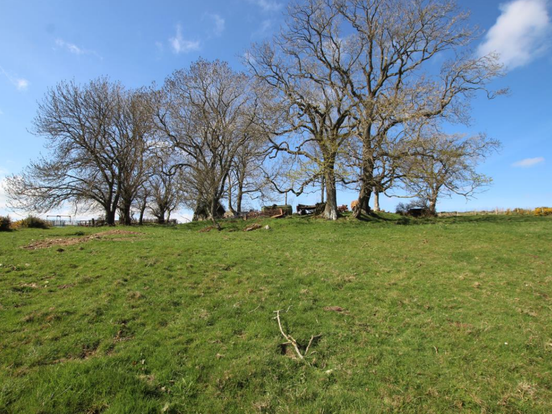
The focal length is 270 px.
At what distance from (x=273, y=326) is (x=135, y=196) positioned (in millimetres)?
34900

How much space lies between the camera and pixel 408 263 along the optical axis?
11988mm

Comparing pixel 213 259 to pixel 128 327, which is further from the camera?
pixel 213 259

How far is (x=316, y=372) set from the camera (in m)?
5.10

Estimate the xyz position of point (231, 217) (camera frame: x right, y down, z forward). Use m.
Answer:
(-5.48, 1.32, 33.18)

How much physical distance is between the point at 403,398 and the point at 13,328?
794 centimetres

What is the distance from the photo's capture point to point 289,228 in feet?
68.5

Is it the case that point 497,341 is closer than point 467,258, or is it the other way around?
point 497,341

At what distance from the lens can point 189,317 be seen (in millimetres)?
6759

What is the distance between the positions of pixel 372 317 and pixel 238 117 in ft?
98.5

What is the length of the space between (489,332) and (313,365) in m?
4.52

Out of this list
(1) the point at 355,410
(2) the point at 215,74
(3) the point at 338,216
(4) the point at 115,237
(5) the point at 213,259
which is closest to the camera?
(1) the point at 355,410

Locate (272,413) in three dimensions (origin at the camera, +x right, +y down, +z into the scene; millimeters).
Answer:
(-59, 3186, 4195)

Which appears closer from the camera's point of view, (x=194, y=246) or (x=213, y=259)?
(x=213, y=259)

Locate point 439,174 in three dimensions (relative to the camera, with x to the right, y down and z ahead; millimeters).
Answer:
(11811, -2343, 20016)

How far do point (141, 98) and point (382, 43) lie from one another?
26542 mm

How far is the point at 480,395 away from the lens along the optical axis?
15.3ft

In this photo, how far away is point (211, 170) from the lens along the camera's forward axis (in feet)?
88.5

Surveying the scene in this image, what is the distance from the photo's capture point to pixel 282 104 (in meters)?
23.4

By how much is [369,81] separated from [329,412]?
1065 inches

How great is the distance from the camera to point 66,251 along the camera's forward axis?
477 inches

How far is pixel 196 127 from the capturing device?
32439mm

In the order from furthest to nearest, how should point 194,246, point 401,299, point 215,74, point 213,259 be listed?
point 215,74 > point 194,246 > point 213,259 > point 401,299
